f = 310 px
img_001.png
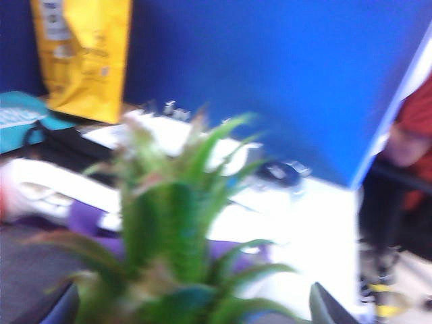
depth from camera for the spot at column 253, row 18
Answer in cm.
Approximately 41.5 centimeters.

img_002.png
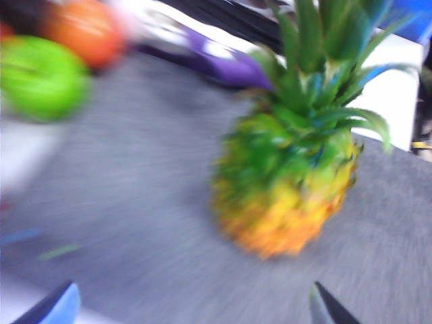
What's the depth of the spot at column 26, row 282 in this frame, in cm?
Approximately 23.7 centimeters.

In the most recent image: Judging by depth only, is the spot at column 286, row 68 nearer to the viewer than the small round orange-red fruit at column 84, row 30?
Yep.

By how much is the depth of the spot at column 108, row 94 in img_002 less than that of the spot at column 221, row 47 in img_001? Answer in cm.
11.5 centimeters.

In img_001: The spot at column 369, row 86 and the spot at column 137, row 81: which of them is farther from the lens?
The spot at column 137, row 81.

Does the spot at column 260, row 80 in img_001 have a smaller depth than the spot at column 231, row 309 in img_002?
Nope.

